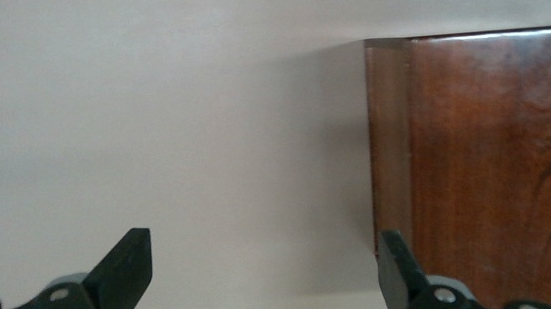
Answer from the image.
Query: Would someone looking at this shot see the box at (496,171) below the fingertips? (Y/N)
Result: N
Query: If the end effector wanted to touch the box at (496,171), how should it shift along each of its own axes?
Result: 0.215 metres right; 0.023 metres down; 0.216 metres forward
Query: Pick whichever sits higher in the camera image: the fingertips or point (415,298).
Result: the fingertips
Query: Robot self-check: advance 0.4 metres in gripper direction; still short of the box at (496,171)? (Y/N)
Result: N
